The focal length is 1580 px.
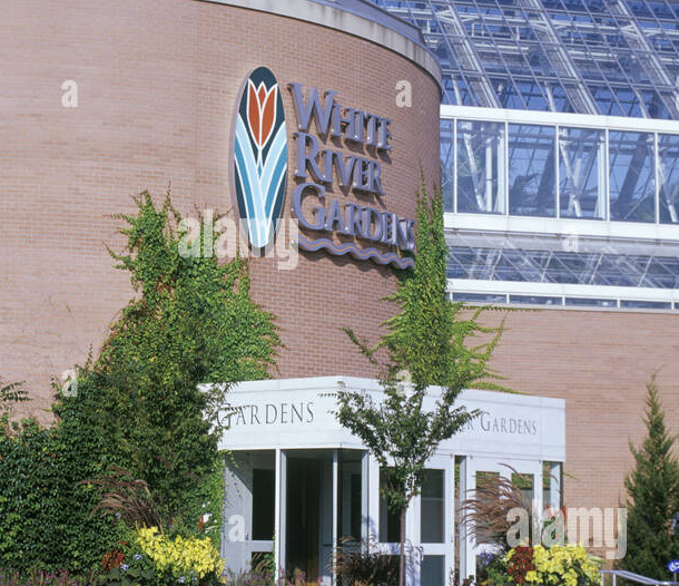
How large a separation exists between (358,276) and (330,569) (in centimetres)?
759

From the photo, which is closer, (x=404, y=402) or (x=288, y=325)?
(x=404, y=402)

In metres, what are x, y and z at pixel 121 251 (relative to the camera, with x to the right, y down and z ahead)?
(-3.99, -0.77, 28.83)

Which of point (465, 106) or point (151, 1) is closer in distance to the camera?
point (151, 1)

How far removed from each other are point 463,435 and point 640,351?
11572 millimetres

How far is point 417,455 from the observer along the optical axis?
24503 millimetres

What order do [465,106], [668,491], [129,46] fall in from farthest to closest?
[465,106] > [668,491] > [129,46]

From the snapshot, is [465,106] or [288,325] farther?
[465,106]

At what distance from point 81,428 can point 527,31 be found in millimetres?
28884

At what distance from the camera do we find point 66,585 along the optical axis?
23583 mm

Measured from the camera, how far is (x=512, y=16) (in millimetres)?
52752

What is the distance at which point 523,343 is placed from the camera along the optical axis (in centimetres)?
3742

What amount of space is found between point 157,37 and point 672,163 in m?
22.2

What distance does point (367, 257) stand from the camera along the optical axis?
106 ft

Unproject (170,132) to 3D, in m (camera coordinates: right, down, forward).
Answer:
(-3.17, -3.02, 29.58)

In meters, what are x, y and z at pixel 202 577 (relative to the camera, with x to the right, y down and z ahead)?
(-1.57, 3.25, 18.00)

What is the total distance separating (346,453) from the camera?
27158 millimetres

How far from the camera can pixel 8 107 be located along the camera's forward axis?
2868 centimetres

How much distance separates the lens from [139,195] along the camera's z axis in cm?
2912

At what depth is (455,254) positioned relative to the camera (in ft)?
142

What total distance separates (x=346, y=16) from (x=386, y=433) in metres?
11.4

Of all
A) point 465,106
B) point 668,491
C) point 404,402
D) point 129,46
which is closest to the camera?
point 404,402

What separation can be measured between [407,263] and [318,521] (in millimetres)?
6522
